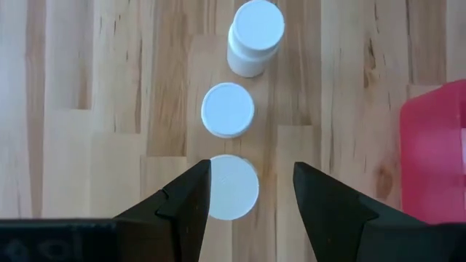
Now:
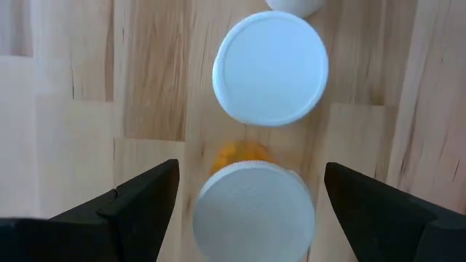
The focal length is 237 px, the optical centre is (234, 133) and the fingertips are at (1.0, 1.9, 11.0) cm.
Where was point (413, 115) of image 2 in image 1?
[331, 130]
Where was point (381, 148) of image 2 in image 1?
[314, 152]
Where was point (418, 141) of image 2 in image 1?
[337, 146]
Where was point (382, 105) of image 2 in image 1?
[310, 125]
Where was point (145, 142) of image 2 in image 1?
[161, 158]
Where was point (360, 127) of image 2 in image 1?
[298, 140]
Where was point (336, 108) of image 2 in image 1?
[281, 128]
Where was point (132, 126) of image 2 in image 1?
[152, 148]
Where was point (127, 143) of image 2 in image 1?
[149, 159]
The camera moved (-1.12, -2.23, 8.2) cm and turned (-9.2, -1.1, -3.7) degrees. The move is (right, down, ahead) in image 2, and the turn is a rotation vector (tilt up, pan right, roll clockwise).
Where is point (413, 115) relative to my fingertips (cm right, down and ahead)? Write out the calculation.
Match in image 1: (331, 130)
Lens distortion: small
Without the rotation = (331, 130) rotated by (9.2, 1.1, 3.7) degrees = (339, 98)
Disparity in x = 339 - 413 = -74 px
Pixels from centre = 339 - 234 = 105 px
Depth = (focal length × move right - pixels from centre × move ahead) / disparity = (237 × (-1.12) - 105 × 8.2) / (-74) = (-265.44 - 861) / (-74) = -1126.44 / (-74) = 15.2 cm
Right of the camera = (x - centre x) × depth / focal length = (413 - 234) × 15.2 / 237 = 11.5 cm
Down from the camera = (y - centre y) × depth / focal length = (115 - 133) × 15.2 / 237 = -1.2 cm
From the fingertips = (right, down, depth) - fingertips = (11.5, -1.2, 15.2) - (1.0, 1.9, 11.0) = (10.5, -3.1, 4.2) cm
Between the fingers? no
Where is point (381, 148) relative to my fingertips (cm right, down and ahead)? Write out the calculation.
Match in image 1: (314, 152)
Lens distortion: small
Without the rotation = (314, 152) rotated by (9.2, 1.1, 3.7) degrees = (319, 119)
Disparity in x = 319 - 381 = -62 px
Pixels from centre = 319 - 234 = 85 px
Depth = (focal length × move right - pixels from centre × move ahead) / disparity = (237 × (-1.12) - 85 × 8.2) / (-62) = (-265.44 - 697) / (-62) = -962.44 / (-62) = 15.5 cm
Right of the camera = (x - centre x) × depth / focal length = (381 - 234) × 15.5 / 237 = 9.6 cm
Down from the camera = (y - centre y) × depth / focal length = (148 - 133) × 15.5 / 237 = 1.0 cm
From the fingertips = (right, down, depth) - fingertips = (9.6, 1.0, 15.5) - (1.0, 1.9, 11.0) = (8.6, -0.9, 4.5) cm
Between the fingers? no
